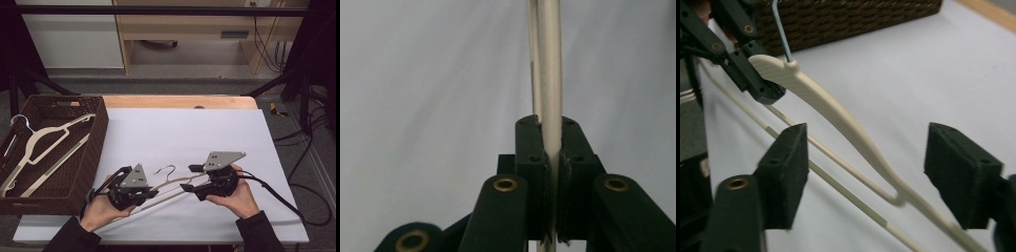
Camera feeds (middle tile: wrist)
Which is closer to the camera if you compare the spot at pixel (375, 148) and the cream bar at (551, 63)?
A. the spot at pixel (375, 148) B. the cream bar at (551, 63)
B.
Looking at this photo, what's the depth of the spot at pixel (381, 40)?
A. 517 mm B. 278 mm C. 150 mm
B.
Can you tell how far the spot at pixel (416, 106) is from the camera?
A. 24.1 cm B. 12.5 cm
A.
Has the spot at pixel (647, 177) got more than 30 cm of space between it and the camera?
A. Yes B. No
B.
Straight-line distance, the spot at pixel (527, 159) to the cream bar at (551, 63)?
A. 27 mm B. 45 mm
A.
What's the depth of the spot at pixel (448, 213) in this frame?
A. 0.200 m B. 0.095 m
A.
